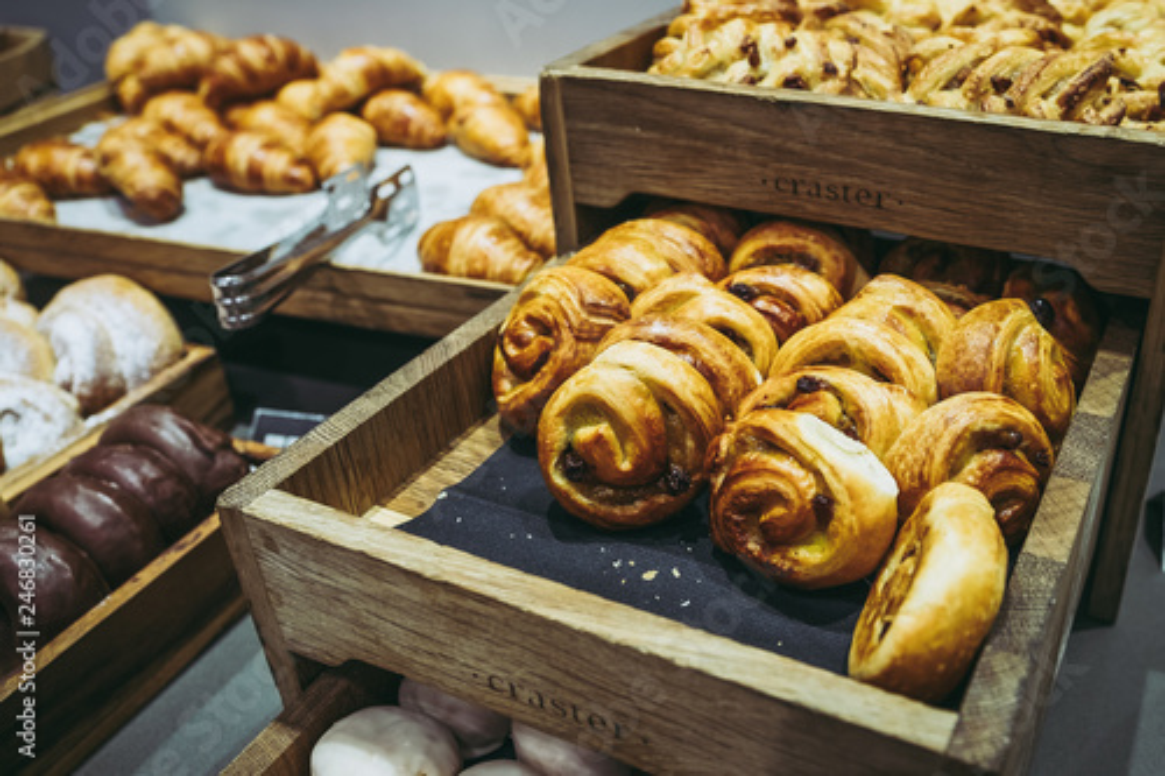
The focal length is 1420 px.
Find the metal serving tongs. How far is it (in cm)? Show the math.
Position in the image: (315, 243)
Edge pixels: (217, 308), (413, 175)
Span in the image = sqrt((413 - 217)**2 + (308 - 175)**2) = 237 px
Real span ~ 17.2 cm
Depth = focal length * real span / span in the image = 1420 * 17.2 / 237 = 103.1 cm
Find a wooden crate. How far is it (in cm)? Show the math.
Position in the image: (604, 644)
Edge pixels: (234, 546), (1058, 658)
Span in the image = sqrt((1058 - 234)**2 + (658 - 546)**2) = 832 px
Real span ~ 36.1 cm
Depth = focal length * real span / span in the image = 1420 * 36.1 / 832 = 61.6 cm
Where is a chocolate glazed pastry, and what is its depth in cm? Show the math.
Position in the image: (96, 523)
Edge pixels: (31, 488), (154, 555)
Span in the image = sqrt((154 - 31)**2 + (555 - 488)**2) = 140 px
Real span ~ 8.9 cm
Depth = focal length * real span / span in the image = 1420 * 8.9 / 140 = 90.3 cm
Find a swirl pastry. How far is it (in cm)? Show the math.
Position in the image: (933, 597)
Edge pixels: (893, 690), (977, 492)
Span in the image = sqrt((977 - 893)**2 + (690 - 492)**2) = 215 px
Real span ~ 8.6 cm
Depth = focal length * real span / span in the image = 1420 * 8.6 / 215 = 56.8 cm
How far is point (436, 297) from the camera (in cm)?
103.9
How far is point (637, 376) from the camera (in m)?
0.669
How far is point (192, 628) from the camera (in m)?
0.967
